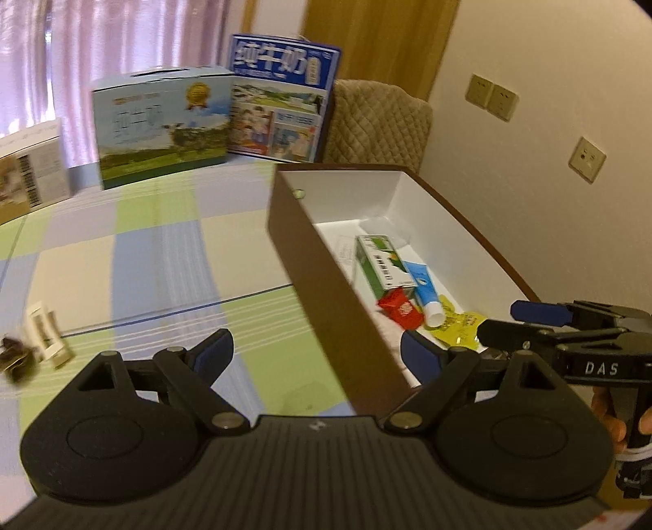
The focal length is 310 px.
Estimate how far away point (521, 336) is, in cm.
16.0
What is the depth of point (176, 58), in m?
1.079
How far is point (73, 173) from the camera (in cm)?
49.2
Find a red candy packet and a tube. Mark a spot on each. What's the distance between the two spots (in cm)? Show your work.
Red candy packet: at (395, 302), depth ≈ 38.8 cm
Tube: at (426, 293), depth ≈ 42.2 cm
Gap across the image ≈ 5.8 cm
Depth gap = 42.2 − 38.8 = 3.4 cm
Straight-line distance = √(gap across the image² + depth gap²) = √(5.8² + 3.4²) = 6.7 cm
